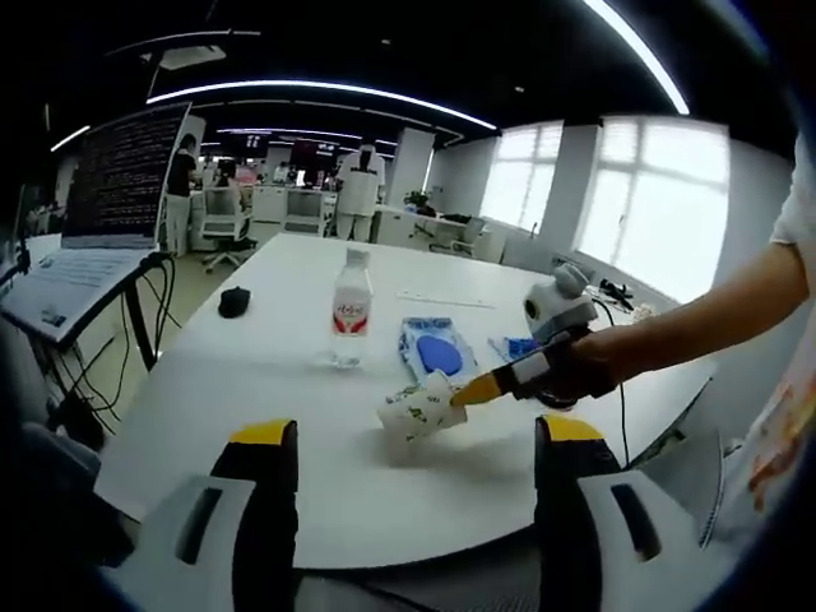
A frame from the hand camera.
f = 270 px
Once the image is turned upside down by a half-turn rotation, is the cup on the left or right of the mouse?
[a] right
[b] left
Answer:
b
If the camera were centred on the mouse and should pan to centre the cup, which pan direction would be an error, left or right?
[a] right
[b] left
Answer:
b
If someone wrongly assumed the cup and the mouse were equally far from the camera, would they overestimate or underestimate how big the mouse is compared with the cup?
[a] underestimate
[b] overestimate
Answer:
a
